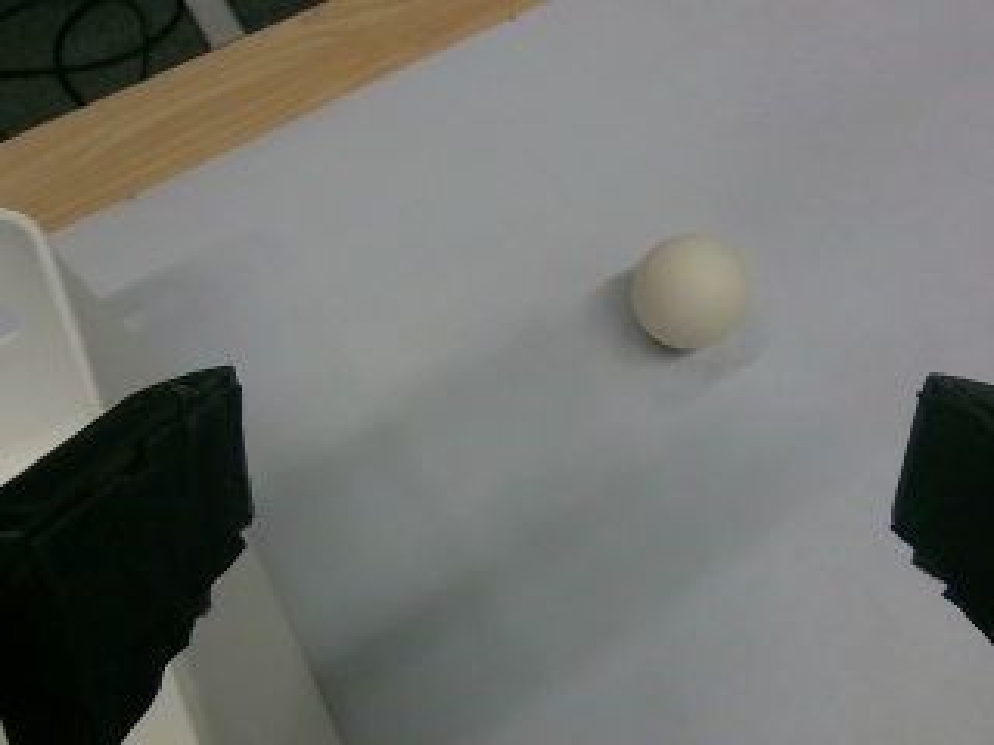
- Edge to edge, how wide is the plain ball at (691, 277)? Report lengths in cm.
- 3.8 centimetres
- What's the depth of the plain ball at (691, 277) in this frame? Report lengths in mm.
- I'd say 221 millimetres.
